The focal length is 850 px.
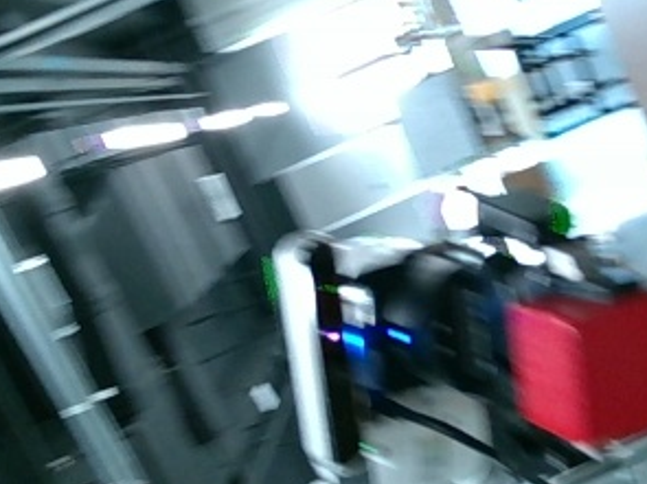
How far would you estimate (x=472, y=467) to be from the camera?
42.1 cm

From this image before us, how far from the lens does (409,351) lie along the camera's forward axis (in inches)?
15.26

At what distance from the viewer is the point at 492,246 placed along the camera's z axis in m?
0.37

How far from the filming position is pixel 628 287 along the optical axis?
0.29 meters

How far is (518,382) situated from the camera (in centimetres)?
33.5

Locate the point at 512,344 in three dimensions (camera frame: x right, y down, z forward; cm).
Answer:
(7.5, 4.1, 33.1)

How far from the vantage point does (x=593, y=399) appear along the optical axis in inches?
11.03

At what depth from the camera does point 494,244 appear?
1.205 ft

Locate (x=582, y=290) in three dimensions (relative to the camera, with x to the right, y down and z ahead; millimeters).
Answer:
(95, 18, 302)

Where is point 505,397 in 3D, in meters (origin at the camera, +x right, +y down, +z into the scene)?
(0.077, 0.066, 0.354)

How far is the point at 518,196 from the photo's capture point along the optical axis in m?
0.37

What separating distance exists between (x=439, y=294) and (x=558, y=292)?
0.07m

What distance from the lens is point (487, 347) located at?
0.35 metres
